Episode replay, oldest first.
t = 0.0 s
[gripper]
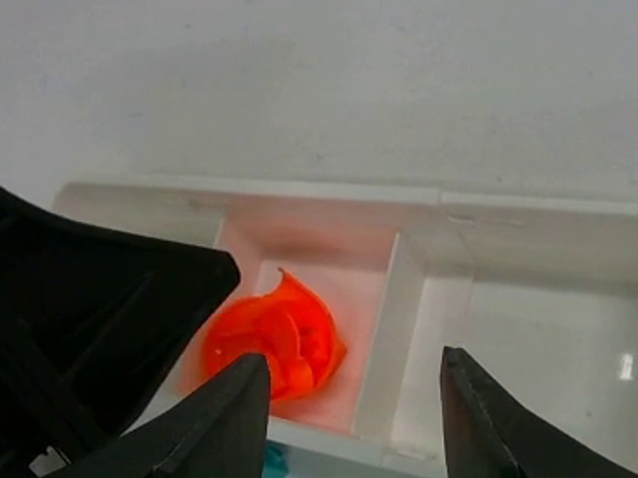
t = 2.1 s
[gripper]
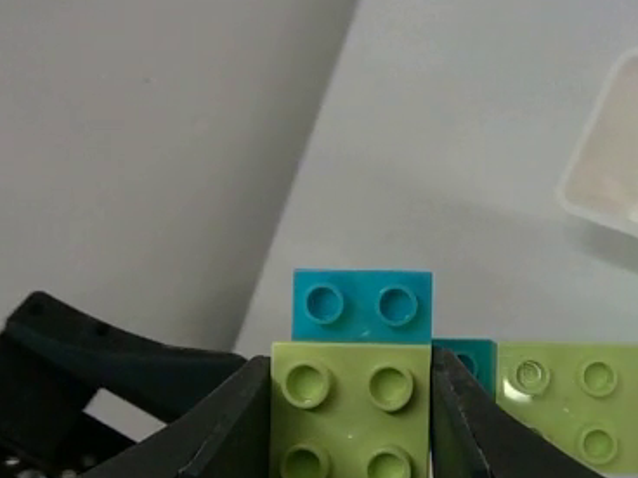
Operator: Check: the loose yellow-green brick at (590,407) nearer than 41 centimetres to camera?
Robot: yes
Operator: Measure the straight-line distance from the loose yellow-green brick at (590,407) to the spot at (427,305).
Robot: ~5.3 centimetres
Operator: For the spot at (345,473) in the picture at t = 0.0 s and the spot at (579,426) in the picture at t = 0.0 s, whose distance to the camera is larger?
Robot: the spot at (345,473) in the picture at t = 0.0 s
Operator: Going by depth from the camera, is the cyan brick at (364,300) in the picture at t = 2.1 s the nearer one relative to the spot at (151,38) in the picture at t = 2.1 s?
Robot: yes
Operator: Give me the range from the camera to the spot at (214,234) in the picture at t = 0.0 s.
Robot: ~34.4 centimetres
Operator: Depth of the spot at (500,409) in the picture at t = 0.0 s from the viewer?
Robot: ~10.2 centimetres
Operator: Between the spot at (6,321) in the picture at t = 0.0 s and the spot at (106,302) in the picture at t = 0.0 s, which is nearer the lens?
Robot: the spot at (6,321) in the picture at t = 0.0 s
